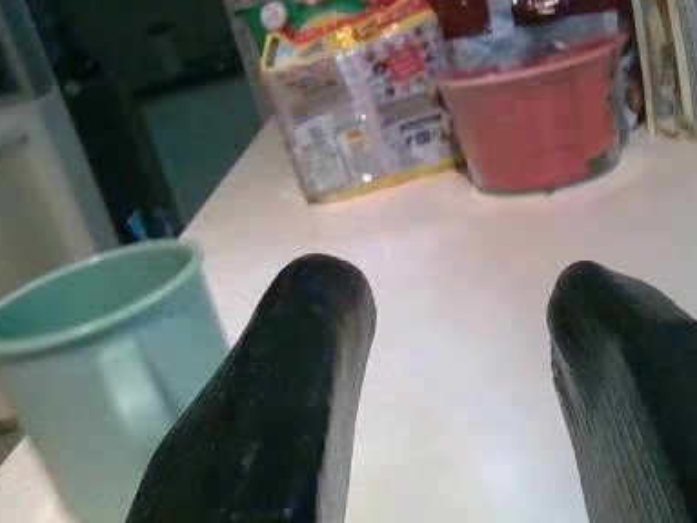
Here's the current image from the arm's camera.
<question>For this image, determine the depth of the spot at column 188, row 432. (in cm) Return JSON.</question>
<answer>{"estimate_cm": 7.0}</answer>
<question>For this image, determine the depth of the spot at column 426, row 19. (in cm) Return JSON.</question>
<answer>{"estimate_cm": 55.2}</answer>
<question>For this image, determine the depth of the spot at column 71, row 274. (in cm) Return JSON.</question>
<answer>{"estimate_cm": 30.9}</answer>
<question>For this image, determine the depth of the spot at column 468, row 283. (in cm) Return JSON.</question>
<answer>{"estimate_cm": 38.5}</answer>
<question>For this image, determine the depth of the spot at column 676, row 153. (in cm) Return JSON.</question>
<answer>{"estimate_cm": 47.8}</answer>
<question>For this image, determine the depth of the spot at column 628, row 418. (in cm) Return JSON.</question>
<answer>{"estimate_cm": 7.1}</answer>
